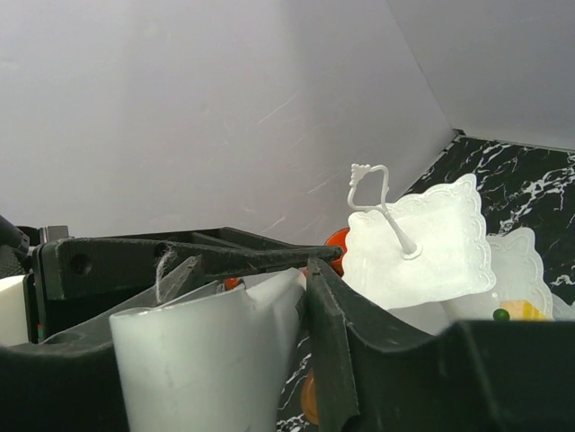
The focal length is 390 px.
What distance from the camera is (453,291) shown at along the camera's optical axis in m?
0.326

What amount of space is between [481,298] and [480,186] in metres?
0.382

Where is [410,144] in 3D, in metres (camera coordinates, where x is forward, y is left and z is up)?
(0.925, -0.287, 0.168)

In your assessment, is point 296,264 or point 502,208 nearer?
point 296,264

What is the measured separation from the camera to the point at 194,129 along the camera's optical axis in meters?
0.723

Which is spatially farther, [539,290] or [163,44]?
[163,44]

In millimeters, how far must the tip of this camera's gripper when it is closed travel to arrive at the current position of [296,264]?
35

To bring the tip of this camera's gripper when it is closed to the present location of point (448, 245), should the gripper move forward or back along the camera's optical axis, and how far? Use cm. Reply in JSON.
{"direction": "forward", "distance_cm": 21.9}

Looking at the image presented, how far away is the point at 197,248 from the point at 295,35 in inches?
26.86

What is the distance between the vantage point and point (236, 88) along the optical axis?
0.732 metres

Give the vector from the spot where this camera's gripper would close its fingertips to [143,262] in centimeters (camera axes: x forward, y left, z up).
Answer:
(1.0, 4.7, 0.0)

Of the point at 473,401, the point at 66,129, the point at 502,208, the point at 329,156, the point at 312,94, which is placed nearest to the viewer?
the point at 473,401

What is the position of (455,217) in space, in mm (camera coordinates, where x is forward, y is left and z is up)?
(382, -162, -1)

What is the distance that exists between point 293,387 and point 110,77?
24.49 inches

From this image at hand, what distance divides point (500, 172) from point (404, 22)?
36.1cm

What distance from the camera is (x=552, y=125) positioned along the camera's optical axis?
0.716 meters

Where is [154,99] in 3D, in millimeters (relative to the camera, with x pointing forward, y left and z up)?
(681, 235, 206)

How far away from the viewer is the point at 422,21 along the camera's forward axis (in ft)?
2.534

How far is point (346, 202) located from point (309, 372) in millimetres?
388

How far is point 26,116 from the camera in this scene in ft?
2.005

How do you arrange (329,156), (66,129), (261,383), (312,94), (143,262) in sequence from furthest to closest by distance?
(329,156) > (312,94) > (66,129) > (143,262) > (261,383)

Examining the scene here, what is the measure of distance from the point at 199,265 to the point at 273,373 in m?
0.053

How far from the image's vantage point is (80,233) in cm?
69.4

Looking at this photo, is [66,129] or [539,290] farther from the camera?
[66,129]

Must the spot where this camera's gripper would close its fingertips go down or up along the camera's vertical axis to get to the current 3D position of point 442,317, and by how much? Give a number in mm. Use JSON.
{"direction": "down", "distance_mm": 100}

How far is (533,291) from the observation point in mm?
407

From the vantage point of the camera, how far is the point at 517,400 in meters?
0.031
